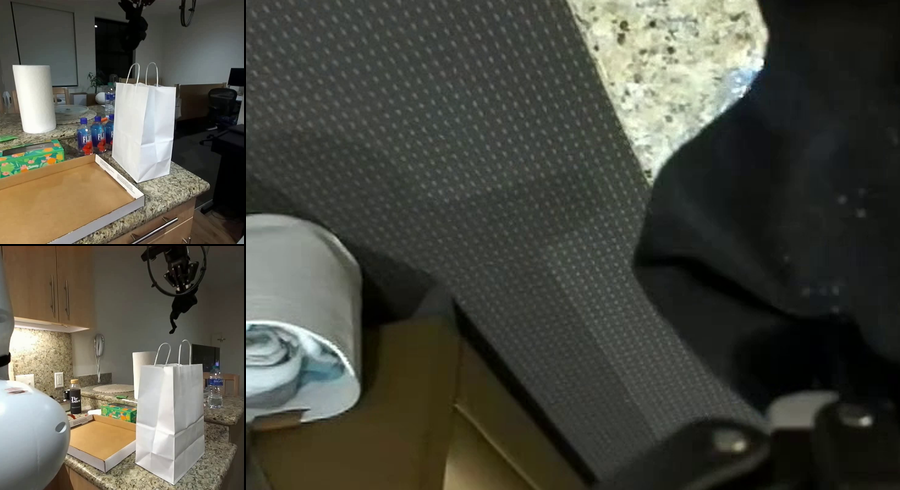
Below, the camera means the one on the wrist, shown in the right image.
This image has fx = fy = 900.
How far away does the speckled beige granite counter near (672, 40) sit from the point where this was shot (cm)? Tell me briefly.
Looking through the camera, the speckled beige granite counter near (672, 40) is about 66.0 centimeters away.
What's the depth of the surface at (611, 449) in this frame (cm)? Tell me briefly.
Seen from the camera, the surface at (611, 449) lies at a depth of 279.8 centimeters.
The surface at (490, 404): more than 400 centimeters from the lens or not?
no
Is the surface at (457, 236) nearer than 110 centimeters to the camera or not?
no
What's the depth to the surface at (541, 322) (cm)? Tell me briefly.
Looking through the camera, the surface at (541, 322) is about 239.1 centimeters away.
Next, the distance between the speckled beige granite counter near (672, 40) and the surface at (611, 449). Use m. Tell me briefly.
From the speckled beige granite counter near (672, 40) to the surface at (611, 449) it is 2.281 meters.
